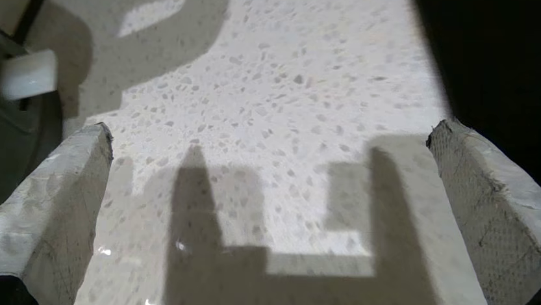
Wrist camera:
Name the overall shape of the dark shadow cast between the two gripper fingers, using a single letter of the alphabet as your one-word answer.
U

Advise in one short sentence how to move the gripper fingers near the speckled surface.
Lower them slowly and stop before they scrape the hard surface.

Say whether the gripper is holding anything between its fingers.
No, nothing is held.

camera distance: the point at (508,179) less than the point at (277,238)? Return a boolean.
True

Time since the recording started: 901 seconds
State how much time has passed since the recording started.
901 seconds

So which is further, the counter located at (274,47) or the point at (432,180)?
The counter located at (274,47).

